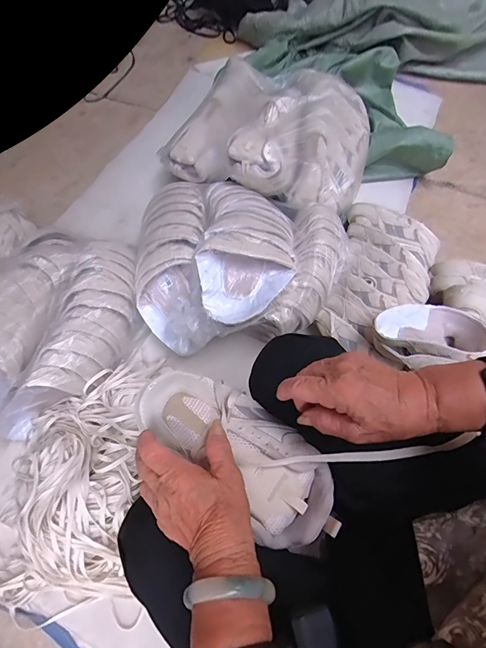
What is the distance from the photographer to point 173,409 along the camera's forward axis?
373 mm

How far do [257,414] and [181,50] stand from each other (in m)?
1.38

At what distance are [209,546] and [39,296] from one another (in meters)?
0.62

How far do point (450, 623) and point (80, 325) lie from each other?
671 mm

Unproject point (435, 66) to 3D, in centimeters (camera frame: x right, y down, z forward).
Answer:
(64.2, -85.8, 121.9)

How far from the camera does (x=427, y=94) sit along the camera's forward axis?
117.9 centimetres

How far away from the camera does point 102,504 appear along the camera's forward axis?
599 millimetres

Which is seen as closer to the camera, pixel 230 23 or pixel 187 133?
pixel 187 133

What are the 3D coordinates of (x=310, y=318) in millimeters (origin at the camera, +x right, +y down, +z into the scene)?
(136, -11, 735)

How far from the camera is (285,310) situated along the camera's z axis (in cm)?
67.7

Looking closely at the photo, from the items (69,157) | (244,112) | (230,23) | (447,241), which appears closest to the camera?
(244,112)

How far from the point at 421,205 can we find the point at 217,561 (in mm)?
1048

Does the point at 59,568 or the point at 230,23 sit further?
the point at 230,23

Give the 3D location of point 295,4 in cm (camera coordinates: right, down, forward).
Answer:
(17.8, -108.1, 123.8)

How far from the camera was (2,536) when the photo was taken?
689 mm

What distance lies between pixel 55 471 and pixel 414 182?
3.657ft

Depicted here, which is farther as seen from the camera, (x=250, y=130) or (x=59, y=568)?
(x=250, y=130)

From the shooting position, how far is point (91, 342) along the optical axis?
69.5cm

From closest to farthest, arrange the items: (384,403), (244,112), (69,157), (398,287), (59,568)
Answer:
(384,403)
(59,568)
(398,287)
(244,112)
(69,157)

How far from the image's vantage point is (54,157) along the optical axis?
3.620 ft

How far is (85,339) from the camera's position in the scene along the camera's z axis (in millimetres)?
690

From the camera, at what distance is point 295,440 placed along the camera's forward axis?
1.274ft

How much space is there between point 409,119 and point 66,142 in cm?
110.4
